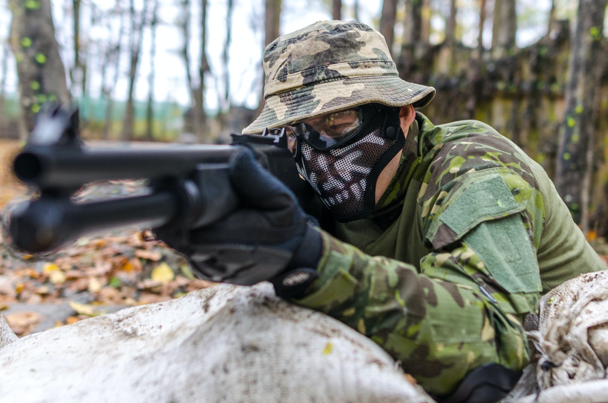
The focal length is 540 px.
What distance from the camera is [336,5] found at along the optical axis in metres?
9.61

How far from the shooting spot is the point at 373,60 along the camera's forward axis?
218cm

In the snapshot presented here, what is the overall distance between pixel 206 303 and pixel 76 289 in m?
2.62

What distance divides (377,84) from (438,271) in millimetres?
816

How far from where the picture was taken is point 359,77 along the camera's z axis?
210 cm

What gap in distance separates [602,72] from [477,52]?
1.40 m

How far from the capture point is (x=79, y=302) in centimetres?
399

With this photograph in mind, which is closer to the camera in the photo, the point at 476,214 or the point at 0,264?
the point at 476,214

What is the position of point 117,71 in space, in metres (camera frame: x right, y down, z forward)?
(-9.10, -6.40, 27.37)

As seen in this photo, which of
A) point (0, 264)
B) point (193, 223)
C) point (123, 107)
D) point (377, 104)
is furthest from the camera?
point (123, 107)

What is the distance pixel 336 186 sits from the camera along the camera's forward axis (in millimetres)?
2131

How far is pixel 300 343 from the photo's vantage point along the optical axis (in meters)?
1.48

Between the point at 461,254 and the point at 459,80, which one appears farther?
the point at 459,80

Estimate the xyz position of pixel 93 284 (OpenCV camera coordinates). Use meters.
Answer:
(-1.56, 0.61, 4.20)

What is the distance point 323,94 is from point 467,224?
74 centimetres

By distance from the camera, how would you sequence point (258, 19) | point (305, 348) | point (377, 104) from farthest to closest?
point (258, 19)
point (377, 104)
point (305, 348)

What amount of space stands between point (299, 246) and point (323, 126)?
79 cm

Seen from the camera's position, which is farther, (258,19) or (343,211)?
(258,19)

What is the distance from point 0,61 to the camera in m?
30.1

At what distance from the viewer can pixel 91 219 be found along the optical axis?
1097mm

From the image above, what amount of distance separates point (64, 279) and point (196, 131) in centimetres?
1114

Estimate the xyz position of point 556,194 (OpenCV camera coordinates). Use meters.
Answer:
(1.08, -0.03, 2.20)

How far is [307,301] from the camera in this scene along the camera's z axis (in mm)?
1467
